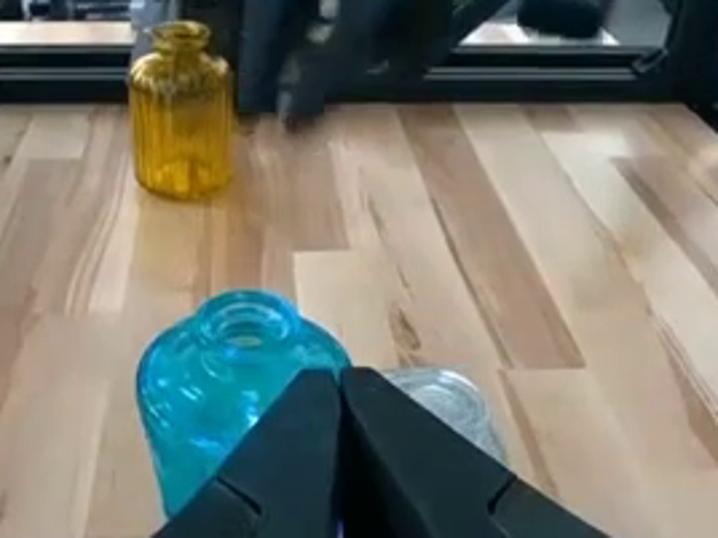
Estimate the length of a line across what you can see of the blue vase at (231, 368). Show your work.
Physical size ≈ 6.2 cm
Endpoints: (148, 441), (298, 311)
Size in the image = √((298 − 148)² + (441 − 311)²) = 198 px
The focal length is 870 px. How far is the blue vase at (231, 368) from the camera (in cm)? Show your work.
Distance from the camera = focal length × physical size / size in the image = 870 × 6.2 / 198 = 27.2 cm
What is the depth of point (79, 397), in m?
0.38
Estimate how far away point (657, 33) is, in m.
0.67
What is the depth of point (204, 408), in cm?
26.1
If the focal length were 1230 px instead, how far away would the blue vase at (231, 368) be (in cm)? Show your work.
Distance from the camera = focal length × physical size / size in the image = 1230 × 6.2 / 198 = 38.5 cm
